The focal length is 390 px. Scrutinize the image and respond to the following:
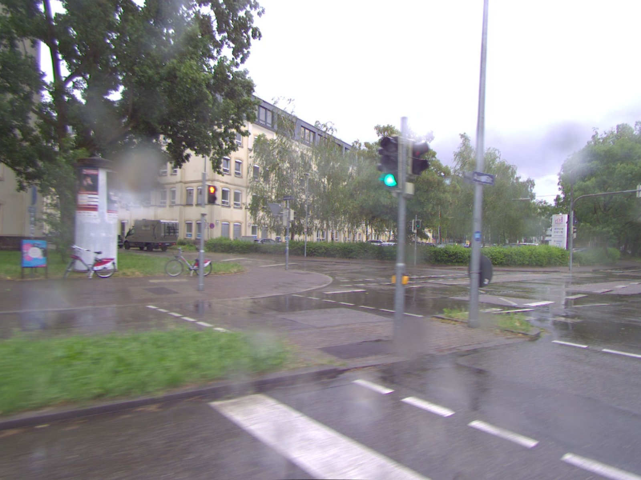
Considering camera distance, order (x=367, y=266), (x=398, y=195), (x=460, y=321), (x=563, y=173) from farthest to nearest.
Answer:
(x=563, y=173) > (x=367, y=266) > (x=460, y=321) > (x=398, y=195)

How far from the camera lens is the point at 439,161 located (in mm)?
29652

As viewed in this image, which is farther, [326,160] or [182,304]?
[326,160]

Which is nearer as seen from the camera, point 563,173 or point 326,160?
point 326,160

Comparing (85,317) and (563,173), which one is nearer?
(85,317)

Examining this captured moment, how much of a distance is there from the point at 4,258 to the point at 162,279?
382 inches

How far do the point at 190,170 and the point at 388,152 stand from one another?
44.6m

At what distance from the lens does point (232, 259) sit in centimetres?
1933

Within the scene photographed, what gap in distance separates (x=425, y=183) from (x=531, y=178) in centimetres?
4272

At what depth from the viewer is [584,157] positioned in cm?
4149

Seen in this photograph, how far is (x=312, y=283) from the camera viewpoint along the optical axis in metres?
14.2

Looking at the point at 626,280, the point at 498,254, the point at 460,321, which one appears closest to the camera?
the point at 460,321

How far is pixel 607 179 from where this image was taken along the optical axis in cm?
3921

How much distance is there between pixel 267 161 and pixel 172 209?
56.6 feet

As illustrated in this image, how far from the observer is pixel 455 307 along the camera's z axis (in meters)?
8.19

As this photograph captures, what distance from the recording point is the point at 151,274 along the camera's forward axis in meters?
14.4

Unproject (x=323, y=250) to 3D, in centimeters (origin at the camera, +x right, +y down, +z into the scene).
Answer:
(24, 90, 3473)

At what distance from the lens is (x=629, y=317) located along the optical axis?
8.46 m

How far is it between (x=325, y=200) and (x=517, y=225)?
54.5 m

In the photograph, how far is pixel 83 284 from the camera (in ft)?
38.6

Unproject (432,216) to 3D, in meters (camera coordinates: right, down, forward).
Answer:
(8.25, -1.66, 28.92)

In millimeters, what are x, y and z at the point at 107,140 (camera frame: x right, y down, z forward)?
(-14186, -6415, 26491)

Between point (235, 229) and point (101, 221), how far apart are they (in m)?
35.0
